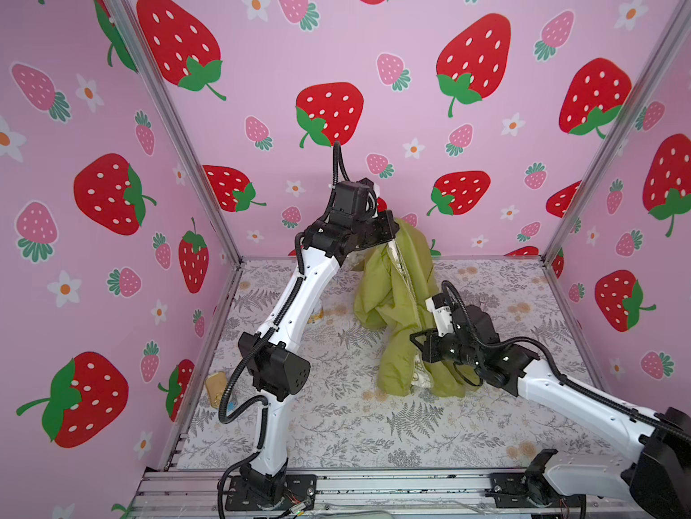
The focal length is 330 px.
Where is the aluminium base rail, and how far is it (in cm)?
(510, 492), 75.1 cm
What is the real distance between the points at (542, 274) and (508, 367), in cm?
77.6
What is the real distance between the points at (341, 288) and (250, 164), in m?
0.481
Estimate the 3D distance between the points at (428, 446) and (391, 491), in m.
0.137
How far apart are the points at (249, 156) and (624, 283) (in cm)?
111.4
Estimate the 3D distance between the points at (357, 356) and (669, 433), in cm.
71.6
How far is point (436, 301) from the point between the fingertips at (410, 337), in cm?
12.8
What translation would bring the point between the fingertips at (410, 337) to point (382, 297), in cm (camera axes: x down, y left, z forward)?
-9.6, 6.9, 8.5
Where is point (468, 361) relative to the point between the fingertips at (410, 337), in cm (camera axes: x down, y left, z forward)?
2.6, -9.9, -14.7
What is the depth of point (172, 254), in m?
0.890
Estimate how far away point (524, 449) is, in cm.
82.1
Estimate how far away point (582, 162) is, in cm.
98.6
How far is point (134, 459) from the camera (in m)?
0.761
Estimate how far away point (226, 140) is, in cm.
93.1
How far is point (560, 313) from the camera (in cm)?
109.0
